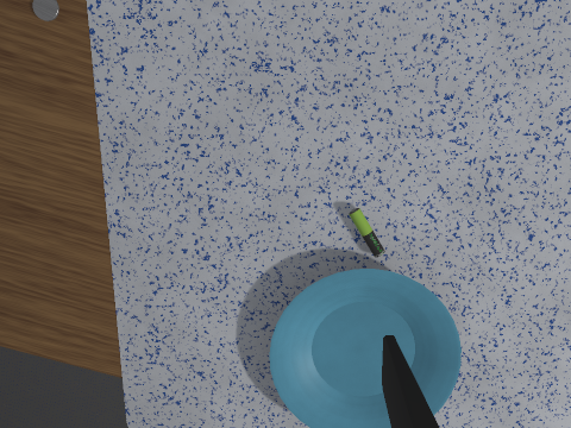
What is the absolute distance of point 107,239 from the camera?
0.369 meters

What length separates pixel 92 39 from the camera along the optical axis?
336 mm

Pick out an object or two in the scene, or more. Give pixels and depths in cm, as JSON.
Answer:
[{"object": "plate", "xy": [347, 347], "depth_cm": 36.4}, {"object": "coin", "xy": [45, 10], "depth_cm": 33.3}, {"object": "battery", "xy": [366, 232], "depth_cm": 33.6}]

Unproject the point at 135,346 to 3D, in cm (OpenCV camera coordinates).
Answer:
(-13.7, 12.1, 38.7)

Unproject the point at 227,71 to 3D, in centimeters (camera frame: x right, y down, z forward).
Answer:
(-4.5, -11.3, 33.1)

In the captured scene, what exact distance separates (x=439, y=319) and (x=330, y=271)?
0.101 meters

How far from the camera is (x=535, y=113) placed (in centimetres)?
31.4

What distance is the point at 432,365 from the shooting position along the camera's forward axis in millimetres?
353

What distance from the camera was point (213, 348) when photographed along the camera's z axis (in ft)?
1.249

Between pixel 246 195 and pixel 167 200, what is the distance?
6.8 centimetres

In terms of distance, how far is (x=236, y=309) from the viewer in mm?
371

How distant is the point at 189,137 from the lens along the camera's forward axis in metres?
0.344

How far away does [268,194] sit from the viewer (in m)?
0.348

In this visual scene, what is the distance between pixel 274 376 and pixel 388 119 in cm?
23.9
